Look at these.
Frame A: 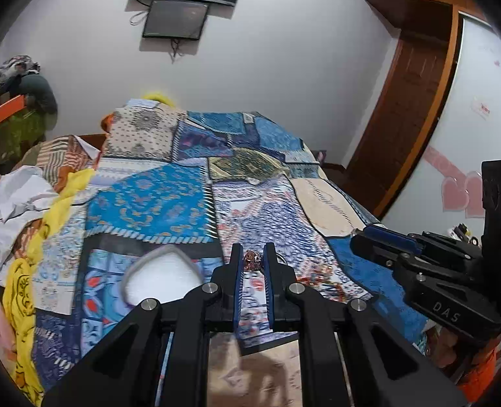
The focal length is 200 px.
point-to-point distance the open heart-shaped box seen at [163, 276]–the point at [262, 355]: 14.1 cm
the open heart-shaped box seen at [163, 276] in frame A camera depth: 21.0 cm
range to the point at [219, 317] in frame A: 6.9 cm
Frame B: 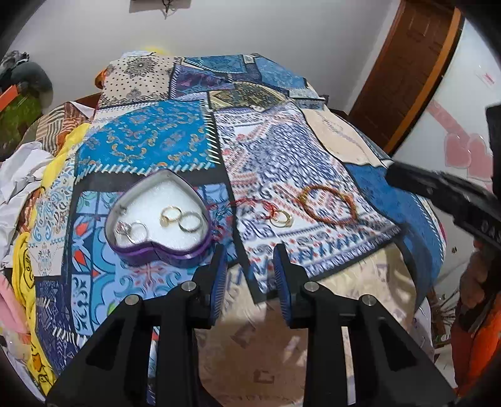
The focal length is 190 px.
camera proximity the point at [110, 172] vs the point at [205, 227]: The point at [205, 227]
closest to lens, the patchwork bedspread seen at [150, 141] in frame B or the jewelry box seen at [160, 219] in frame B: The jewelry box
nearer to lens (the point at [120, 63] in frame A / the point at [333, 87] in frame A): The point at [120, 63] in frame A
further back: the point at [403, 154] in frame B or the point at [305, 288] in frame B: The point at [403, 154] in frame B
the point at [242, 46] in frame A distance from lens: 111.9 cm
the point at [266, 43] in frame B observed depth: 113.7 cm
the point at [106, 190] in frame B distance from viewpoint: 18.3 cm
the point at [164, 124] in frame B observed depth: 27.5 cm
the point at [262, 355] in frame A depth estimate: 14.2 cm
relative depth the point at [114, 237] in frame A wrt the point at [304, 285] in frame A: 15.4 cm
